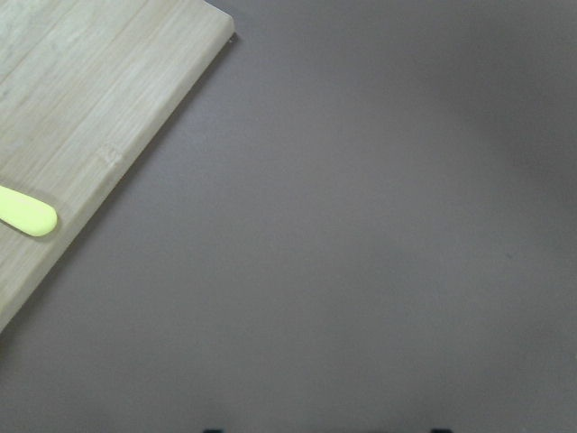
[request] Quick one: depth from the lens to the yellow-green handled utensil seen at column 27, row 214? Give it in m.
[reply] 0.269 m
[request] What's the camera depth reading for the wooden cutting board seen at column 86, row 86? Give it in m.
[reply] 0.303 m
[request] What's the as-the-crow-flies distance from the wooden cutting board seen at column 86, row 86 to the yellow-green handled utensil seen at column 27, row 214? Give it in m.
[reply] 0.102 m
